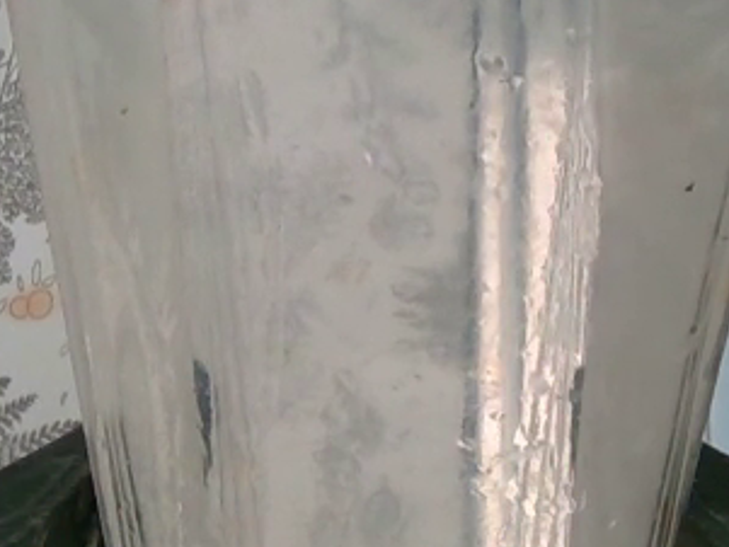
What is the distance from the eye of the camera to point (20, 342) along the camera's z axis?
1.174 feet

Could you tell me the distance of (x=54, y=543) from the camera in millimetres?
87

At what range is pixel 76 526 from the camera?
9.3cm

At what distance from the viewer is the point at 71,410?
35.3 cm

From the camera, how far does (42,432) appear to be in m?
0.351

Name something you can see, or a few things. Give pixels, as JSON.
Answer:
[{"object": "bottle", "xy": [391, 168]}]
